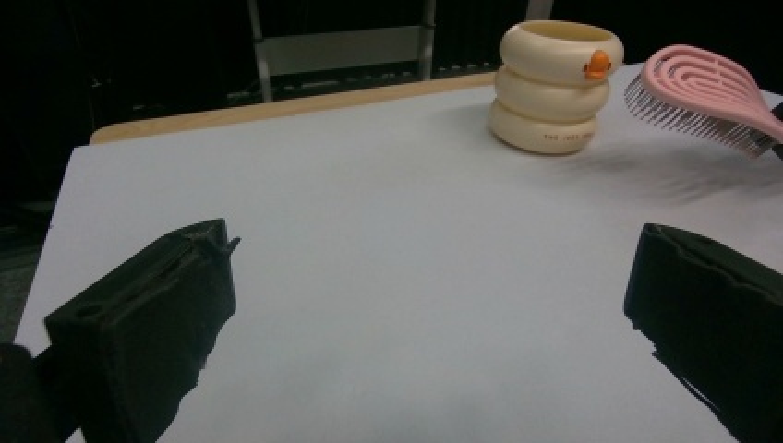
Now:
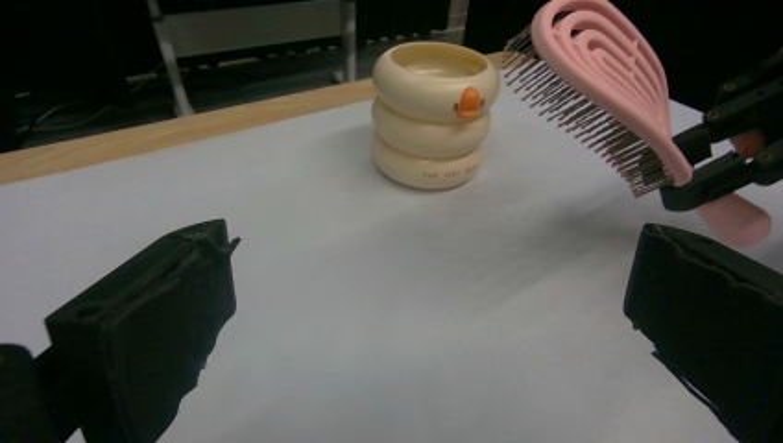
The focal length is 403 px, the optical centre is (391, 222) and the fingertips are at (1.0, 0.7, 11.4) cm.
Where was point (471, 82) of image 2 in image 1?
[600, 46]
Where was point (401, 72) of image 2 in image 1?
[533, 38]
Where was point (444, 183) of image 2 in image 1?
[561, 147]
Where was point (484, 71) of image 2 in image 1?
[610, 39]
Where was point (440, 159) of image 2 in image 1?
[561, 123]
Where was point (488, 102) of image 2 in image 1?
[612, 68]
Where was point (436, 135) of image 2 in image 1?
[561, 97]
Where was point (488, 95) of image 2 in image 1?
[614, 60]
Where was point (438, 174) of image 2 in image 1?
[558, 137]
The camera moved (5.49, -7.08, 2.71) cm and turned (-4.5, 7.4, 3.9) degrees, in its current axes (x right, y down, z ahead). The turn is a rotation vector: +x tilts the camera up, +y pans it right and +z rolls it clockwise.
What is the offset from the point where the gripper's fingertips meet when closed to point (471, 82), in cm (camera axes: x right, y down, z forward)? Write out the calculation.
In image 1: (600, 46)
Lens distortion: small
Without the rotation = (600, 46) rotated by (4.5, -7.4, -3.9) degrees = (531, 6)
Parallax in y = 6 - 82 = -76 px
Pixels from centre = 6 - 222 = -216 px
Depth = (focal length * move down - pixels from centre * move ahead) / parallax = (403 * (-7.08) - (-216) * 2.71) / (-76) = (-2853.24 - (-585.36)) / (-76) = -2267.88 / (-76) = 29.8 cm
Right of the camera = (x - centre x) * depth / focal length = (471 - 391) * 29.8 / 403 = 5.9 cm
Down from the camera = (y - centre y) * depth / focal length = (82 - 222) * 29.8 / 403 = -10.4 cm
From the fingertips = (right, down, depth) - fingertips = (5.9, -10.4, 29.8) - (1.0, 0.7, 11.4) = (4.9, -11.1, 18.4) cm
Would closing now pinch that exact spot? no
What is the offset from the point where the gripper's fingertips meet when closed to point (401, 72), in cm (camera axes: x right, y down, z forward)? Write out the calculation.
In image 1: (533, 38)
Lens distortion: small
Without the rotation = (533, 38) rotated by (4.5, -7.4, -3.9) degrees = (467, -2)
Parallax in y = -2 - 72 = -74 px
Pixels from centre = -2 - 222 = -224 px
Depth = (focal length * move down - pixels from centre * move ahead) / parallax = (403 * (-7.08) - (-224) * 2.71) / (-74) = (-2853.24 - (-607.04)) / (-74) = -2246.2 / (-74) = 30.4 cm
Right of the camera = (x - centre x) * depth / focal length = (401 - 391) * 30.4 / 403 = 0.8 cm
Down from the camera = (y - centre y) * depth / focal length = (72 - 222) * 30.4 / 403 = -11.3 cm
From the fingertips = (right, down, depth) - fingertips = (0.8, -11.3, 30.4) - (1.0, 0.7, 11.4) = (-0.2, -12.0, 19.0) cm
Would closing now pinch that exact spot? no
